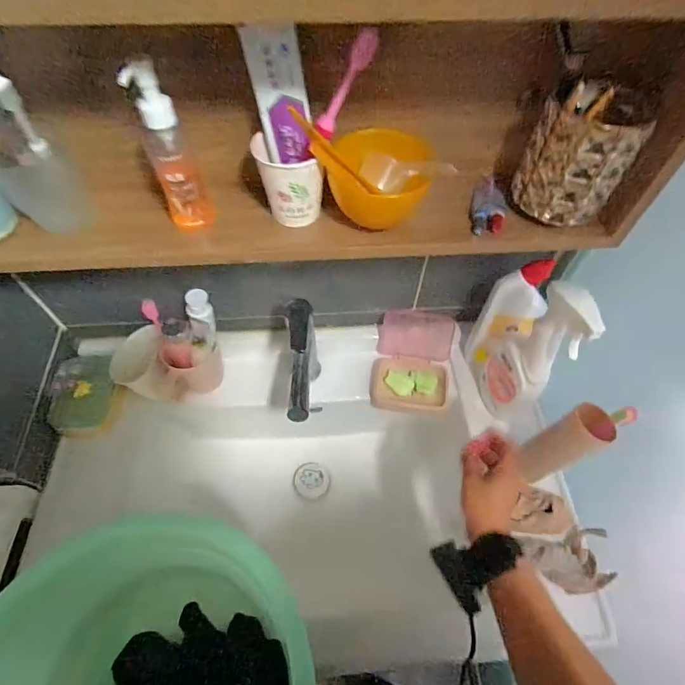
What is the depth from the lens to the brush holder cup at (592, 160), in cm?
40.6
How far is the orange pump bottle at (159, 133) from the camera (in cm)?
38.4
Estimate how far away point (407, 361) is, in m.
0.673
